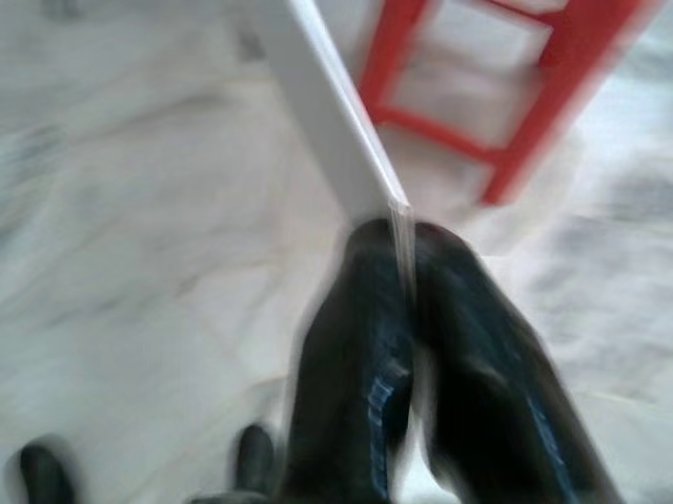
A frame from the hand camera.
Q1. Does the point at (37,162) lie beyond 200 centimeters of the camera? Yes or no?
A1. no

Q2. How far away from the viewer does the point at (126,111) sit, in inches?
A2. Roughly 33.4 inches from the viewpoint.

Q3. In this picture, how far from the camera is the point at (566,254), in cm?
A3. It's about 80.3 centimeters away.

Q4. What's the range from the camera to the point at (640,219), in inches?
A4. It's about 32.7 inches away.

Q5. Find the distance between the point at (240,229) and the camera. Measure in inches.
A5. Its depth is about 31.1 inches.

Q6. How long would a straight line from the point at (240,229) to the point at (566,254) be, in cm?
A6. Roughly 61.1 centimeters.

